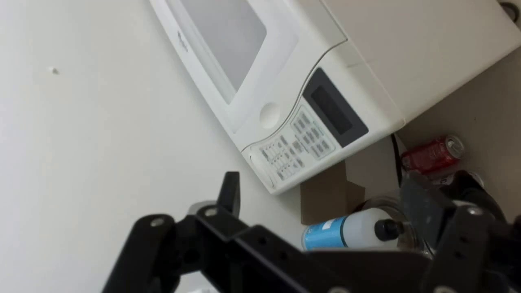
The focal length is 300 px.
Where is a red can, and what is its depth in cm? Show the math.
Position in the image: (427, 157)
Opposite edges: (428, 142), (437, 169)
Apparent size = √((437 − 428)² + (169 − 142)²) = 28 px
True size ≈ 5.9 cm
Distance = focal length × true size / apparent size = 300 × 5.9 / 28 = 63.2 cm
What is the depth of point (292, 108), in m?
0.371
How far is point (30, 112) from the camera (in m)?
0.448
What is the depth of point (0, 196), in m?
0.401
